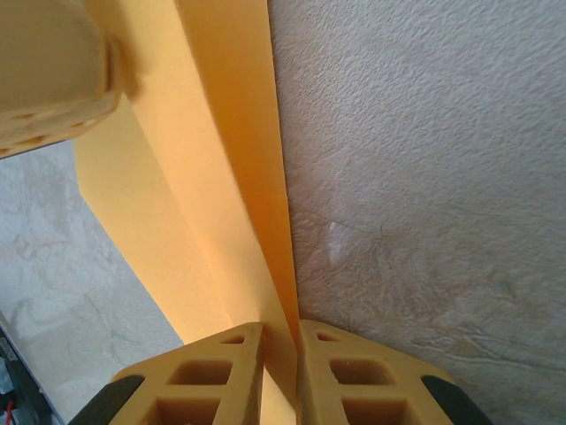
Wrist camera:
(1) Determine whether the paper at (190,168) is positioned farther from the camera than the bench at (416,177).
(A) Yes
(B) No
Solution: A
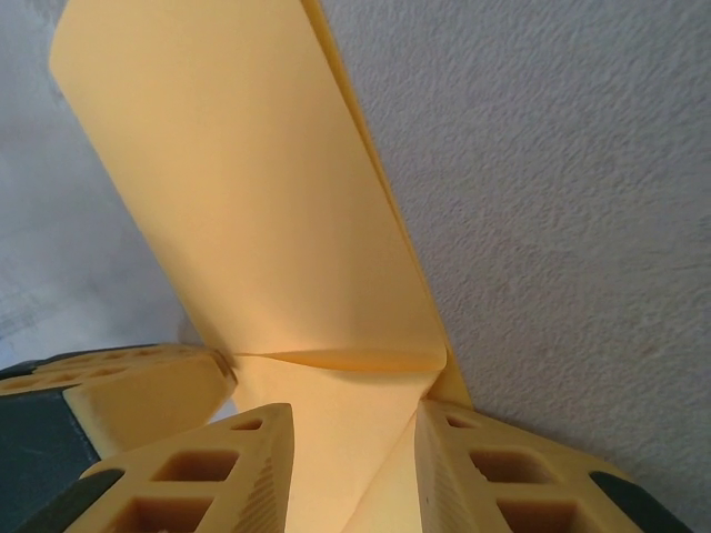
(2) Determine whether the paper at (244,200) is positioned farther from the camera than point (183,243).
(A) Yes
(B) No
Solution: B
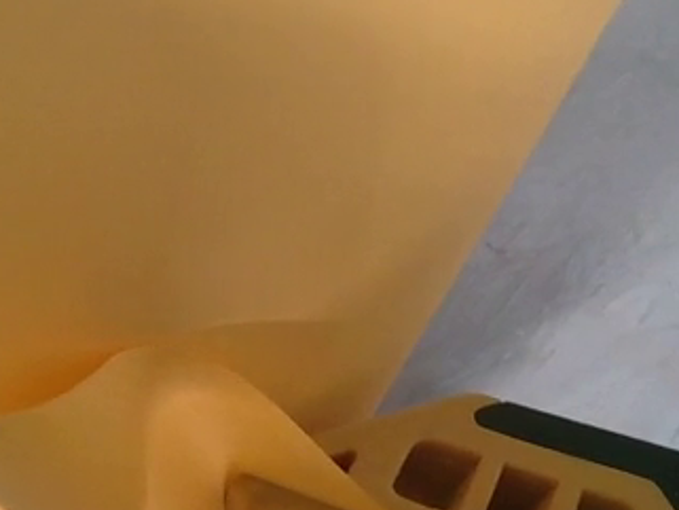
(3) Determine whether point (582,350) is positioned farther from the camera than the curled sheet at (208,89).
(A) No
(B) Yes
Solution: B
